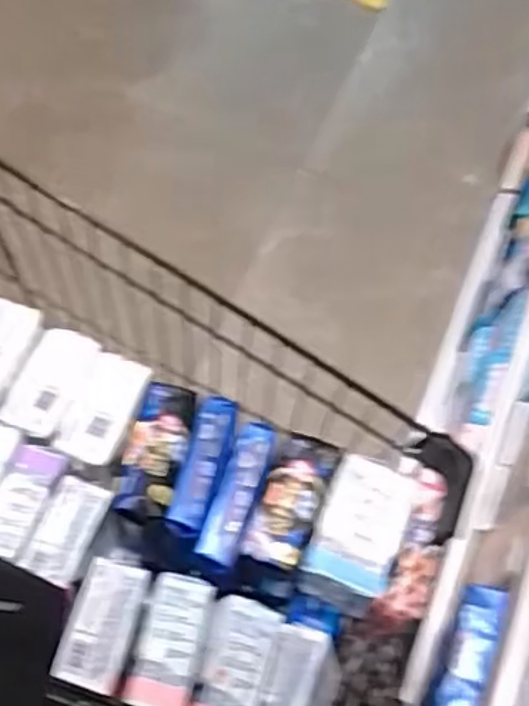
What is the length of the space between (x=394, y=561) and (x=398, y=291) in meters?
1.142

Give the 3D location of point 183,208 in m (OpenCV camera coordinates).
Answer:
(-0.191, -0.312, 1.881)

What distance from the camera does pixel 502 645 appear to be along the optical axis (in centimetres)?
79.6

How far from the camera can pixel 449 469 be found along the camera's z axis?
75.9cm

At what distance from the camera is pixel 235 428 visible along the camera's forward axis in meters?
0.834

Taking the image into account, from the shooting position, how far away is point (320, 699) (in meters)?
0.777

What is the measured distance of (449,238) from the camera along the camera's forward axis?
6.367 ft

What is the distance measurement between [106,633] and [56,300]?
0.365m

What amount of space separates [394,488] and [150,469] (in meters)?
0.236

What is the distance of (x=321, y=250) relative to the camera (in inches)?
73.52

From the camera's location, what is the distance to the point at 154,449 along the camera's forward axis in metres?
0.812

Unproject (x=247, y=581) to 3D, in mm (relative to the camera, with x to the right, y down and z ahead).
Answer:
(-19, 237, 826)

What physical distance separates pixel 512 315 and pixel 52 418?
858 millimetres

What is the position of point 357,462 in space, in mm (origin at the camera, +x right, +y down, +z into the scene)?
(87, 111, 814)

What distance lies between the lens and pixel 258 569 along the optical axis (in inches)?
30.09

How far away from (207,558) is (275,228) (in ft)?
3.937

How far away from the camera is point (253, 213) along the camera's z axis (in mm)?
1876

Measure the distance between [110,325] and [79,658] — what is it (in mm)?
345
